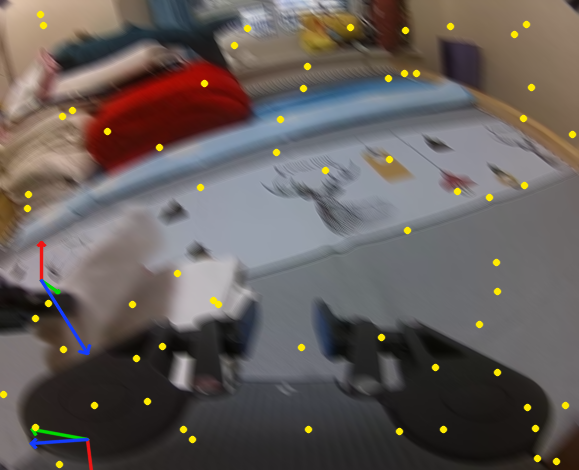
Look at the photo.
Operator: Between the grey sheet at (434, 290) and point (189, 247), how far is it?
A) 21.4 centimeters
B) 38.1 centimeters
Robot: B)
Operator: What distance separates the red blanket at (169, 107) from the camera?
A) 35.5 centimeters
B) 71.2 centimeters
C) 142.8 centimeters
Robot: B)
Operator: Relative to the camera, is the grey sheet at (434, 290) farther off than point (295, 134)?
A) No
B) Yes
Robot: A)
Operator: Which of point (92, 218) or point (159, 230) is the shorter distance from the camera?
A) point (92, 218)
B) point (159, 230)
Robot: B)
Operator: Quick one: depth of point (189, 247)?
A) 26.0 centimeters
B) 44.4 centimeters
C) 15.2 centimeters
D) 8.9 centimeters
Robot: B)
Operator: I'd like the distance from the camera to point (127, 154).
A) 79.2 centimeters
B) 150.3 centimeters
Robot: A)
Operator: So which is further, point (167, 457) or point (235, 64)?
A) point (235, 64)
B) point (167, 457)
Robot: A)
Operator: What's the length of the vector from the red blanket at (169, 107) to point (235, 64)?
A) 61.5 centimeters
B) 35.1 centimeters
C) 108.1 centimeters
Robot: A)
